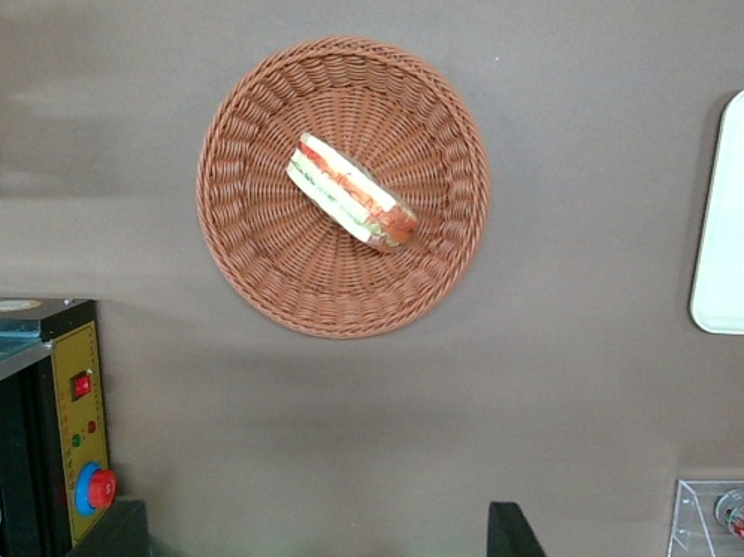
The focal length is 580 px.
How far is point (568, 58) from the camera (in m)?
0.600
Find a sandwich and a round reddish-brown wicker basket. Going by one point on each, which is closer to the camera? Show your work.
Sandwich: pixel (351, 193), depth ≈ 52.7 cm
Round reddish-brown wicker basket: pixel (257, 259), depth ≈ 62.7 cm
Depths: 52.7 < 62.7
Closer: sandwich
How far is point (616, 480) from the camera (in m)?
0.706
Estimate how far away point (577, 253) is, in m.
0.645
